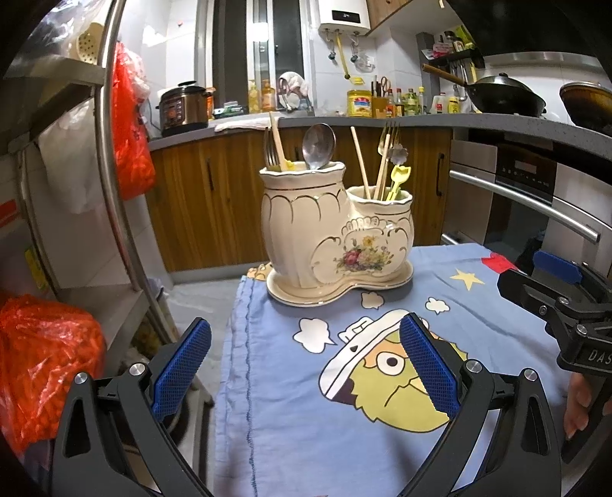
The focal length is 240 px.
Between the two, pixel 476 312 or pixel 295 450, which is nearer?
pixel 295 450

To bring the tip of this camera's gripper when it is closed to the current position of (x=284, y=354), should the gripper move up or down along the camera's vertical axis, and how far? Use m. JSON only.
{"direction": "down", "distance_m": 0.059}

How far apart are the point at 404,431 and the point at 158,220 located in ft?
4.049

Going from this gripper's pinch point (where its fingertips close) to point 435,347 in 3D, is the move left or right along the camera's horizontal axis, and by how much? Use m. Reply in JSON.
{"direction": "right", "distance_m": 0.052}

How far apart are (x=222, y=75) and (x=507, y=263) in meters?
1.891

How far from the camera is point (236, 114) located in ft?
4.377

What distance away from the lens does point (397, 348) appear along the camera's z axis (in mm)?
200

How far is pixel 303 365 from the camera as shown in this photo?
7.54 inches

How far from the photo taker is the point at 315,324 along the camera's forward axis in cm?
23.7

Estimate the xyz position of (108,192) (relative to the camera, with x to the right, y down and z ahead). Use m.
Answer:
(-0.338, -0.102, 0.286)

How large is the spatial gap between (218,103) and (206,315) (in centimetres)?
141.7

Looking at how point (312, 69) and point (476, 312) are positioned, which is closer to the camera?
point (476, 312)

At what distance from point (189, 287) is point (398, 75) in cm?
180.0

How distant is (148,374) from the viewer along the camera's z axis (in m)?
0.061

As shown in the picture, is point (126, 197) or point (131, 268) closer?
point (131, 268)

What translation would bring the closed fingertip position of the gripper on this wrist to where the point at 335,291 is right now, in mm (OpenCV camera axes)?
(31, 7, 123)

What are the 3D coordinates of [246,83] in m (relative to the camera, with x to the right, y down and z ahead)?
(-0.430, -1.213, 1.331)

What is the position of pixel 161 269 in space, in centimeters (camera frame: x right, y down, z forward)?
(-76.4, 8.7, 107.4)

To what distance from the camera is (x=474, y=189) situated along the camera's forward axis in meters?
0.535

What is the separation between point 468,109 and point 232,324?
1.485 metres

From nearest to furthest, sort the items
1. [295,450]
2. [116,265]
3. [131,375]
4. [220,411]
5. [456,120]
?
[131,375] < [295,450] < [220,411] < [456,120] < [116,265]

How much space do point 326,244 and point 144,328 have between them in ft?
2.234

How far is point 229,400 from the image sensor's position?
0.509ft

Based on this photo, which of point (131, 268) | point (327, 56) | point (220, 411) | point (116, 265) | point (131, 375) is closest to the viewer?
point (131, 375)

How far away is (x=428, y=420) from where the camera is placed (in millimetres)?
128

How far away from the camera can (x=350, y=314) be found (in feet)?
0.820

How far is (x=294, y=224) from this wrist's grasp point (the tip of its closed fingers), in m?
0.095
